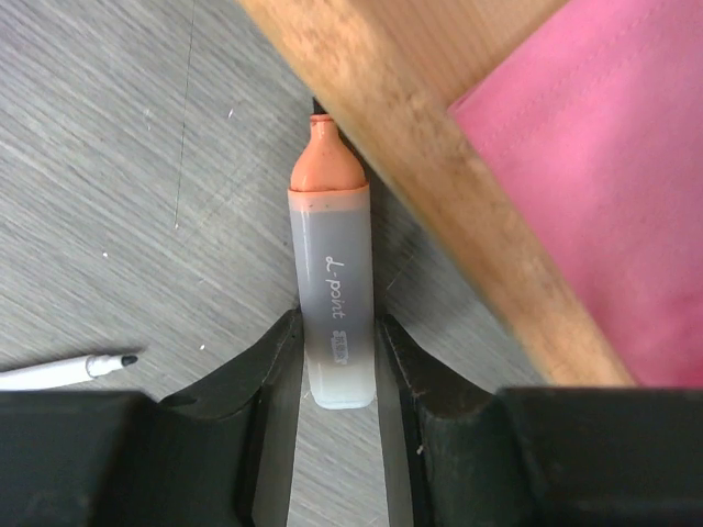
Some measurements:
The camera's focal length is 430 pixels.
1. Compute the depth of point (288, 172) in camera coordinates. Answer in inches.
5.2 inches
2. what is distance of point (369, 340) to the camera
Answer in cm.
13.9 centimetres
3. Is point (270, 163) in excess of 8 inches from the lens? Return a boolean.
false
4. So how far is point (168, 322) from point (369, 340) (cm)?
7.2 centimetres
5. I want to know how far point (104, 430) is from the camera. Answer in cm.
3.2 centimetres
